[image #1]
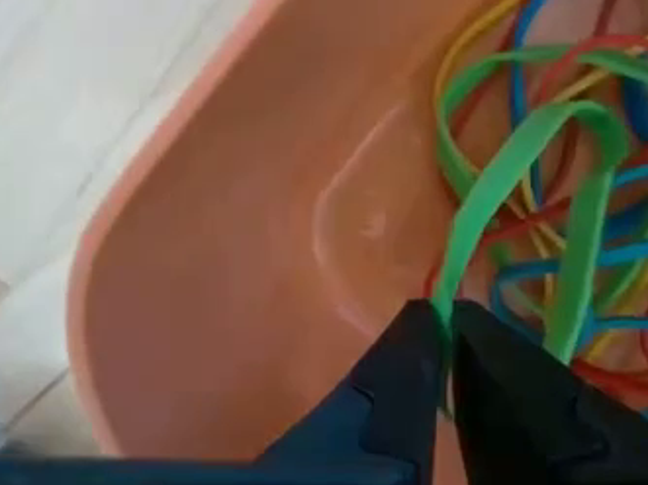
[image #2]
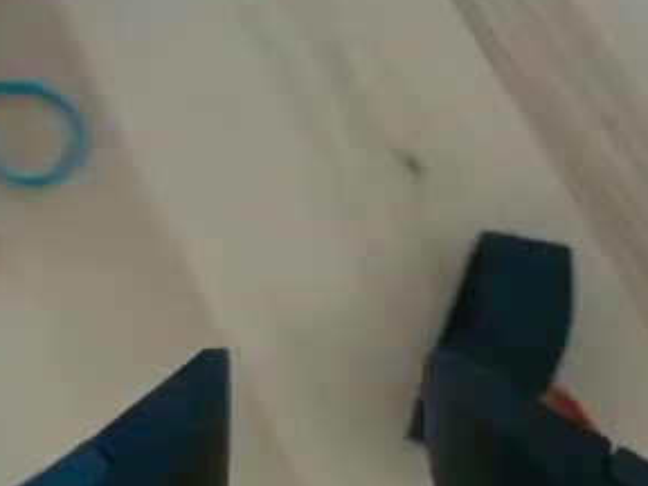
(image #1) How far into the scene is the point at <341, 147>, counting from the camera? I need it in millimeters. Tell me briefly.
It's 144 mm away.
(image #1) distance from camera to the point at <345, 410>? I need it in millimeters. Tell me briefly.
I'd estimate 68 mm.
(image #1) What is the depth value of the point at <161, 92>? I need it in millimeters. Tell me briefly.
Approximately 156 mm.
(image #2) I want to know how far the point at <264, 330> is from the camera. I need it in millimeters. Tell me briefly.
Estimated at 187 mm.
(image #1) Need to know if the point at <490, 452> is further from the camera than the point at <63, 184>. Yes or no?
no
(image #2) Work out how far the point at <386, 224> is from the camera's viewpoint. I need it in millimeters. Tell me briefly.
I'd say 185 mm.
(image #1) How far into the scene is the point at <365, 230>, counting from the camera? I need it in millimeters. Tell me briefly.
Roughly 150 mm from the viewpoint.
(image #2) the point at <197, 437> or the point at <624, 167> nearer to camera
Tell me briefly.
The point at <197, 437>, by the look of it.
